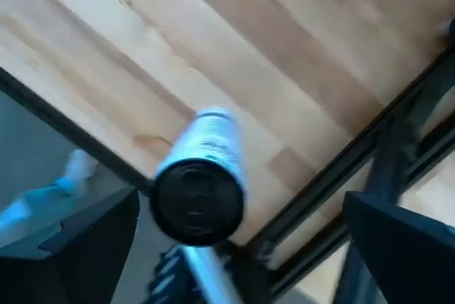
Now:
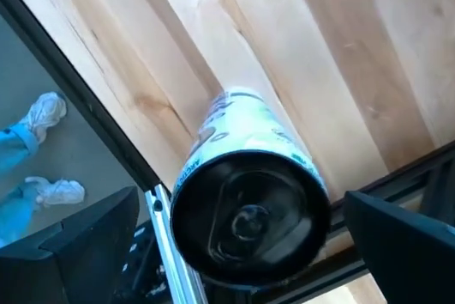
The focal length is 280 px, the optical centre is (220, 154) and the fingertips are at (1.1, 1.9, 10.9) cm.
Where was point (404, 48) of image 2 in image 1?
[326, 36]
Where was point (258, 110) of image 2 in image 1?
[207, 126]
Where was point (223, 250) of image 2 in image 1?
[187, 224]
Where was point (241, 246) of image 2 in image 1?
[197, 219]
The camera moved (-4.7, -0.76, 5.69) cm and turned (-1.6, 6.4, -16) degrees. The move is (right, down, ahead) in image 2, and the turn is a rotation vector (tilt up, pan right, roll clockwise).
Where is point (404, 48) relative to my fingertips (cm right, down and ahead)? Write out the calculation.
Match in image 1: (326, 36)
Lens distortion: small
With the camera's turn undone = (326, 36) rotated by (1.6, -6.4, 16) degrees = (321, 61)
Shift in x = 321 - 404 = -83 px
Pixels from centre = 321 - 220 = 101 px
Depth = (focal length · move right - pixels from centre · move ahead) / shift = (280 · (-4.7) - 101 · 5.69) / (-83) = (-1316 - 574.69) / (-83) = -1890.69 / (-83) = 22.8 cm
Right of the camera ≈ 15.2 cm
Down from the camera ≈ -8.7 cm
From the fingertips = (right, down, depth) - fingertips = (15.2, -8.7, 22.8) - (1.1, 1.9, 10.9) = (14.1, -10.6, 11.9) cm
Between the fingers? no
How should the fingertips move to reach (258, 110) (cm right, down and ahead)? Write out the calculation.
Match in image 1: (207, 126)
Lens distortion: small
With the camera's turn undone = (207, 126) rotated by (1.6, -6.4, 16) degrees = (185, 111)
Shift in x = 185 - 258 = -73 px
Pixels from centre = 185 - 220 = -35 px
Depth = (focal length · move right - pixels from centre · move ahead) / shift = (280 · (-4.7) - (-35) · 5.69) / (-73) = (-1316 - (-199.15)) / (-73) = -1116.85 / (-73) = 15.3 cm
Right of the camera = (x - centre x) · depth / focal length = (258 - 220) · 15.3 / 280 = 2.1 cm
Down from the camera = (y - centre y) · depth / focal length = (110 - 154) · 15.3 / 280 = -2.4 cm
From the fingertips = (right, down, depth) - fingertips = (2.1, -2.4, 15.3) - (1.1, 1.9, 10.9) = (1.0, -4.3, 4.4) cm
Between the fingers? no
